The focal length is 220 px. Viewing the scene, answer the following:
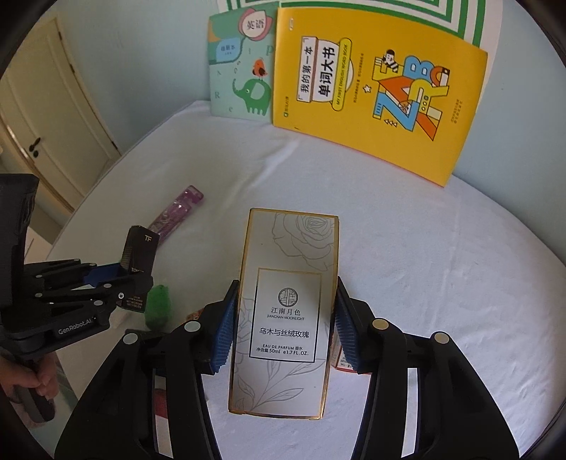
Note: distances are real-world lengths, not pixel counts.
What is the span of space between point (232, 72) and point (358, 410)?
568 millimetres

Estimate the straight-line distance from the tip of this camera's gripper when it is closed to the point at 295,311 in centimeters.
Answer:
3.5

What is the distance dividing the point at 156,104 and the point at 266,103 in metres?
0.590

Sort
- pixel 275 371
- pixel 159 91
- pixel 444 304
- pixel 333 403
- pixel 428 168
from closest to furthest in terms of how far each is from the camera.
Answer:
pixel 275 371 → pixel 333 403 → pixel 444 304 → pixel 428 168 → pixel 159 91

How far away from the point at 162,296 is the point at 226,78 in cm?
42.3

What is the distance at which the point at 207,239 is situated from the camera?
0.266m

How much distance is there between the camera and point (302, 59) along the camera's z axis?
269 millimetres

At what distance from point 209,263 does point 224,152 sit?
207mm

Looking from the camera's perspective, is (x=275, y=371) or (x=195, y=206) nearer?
(x=275, y=371)

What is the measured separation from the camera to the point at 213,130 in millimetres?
402

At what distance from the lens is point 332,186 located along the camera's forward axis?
292 millimetres

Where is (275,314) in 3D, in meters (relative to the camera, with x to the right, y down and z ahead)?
(-0.005, 0.037, 0.094)

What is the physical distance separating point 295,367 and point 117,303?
0.534 feet

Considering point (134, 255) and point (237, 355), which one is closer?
point (237, 355)

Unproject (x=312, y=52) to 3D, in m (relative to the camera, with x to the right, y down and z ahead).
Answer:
(0.043, -0.281, 0.254)

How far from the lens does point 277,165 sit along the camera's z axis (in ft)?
1.061

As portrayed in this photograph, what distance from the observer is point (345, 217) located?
265mm

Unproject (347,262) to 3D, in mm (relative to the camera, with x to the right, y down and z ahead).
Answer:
(69, 34, 235)

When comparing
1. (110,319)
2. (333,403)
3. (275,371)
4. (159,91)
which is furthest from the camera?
(159,91)

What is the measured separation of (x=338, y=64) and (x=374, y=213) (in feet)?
0.760

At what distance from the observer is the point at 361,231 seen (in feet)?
0.829

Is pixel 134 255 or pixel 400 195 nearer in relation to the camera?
pixel 134 255

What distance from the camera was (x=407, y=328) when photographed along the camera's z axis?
0.188 meters

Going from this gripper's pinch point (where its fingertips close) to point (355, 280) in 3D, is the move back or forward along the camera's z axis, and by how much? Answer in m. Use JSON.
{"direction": "forward", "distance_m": 0.094}

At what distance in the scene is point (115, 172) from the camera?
1.272 ft

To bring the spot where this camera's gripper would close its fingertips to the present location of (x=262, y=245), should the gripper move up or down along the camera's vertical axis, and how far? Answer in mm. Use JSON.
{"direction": "up", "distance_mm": 30}

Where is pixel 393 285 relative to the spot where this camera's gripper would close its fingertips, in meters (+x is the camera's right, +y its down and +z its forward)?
(0.118, 0.023, 0.086)
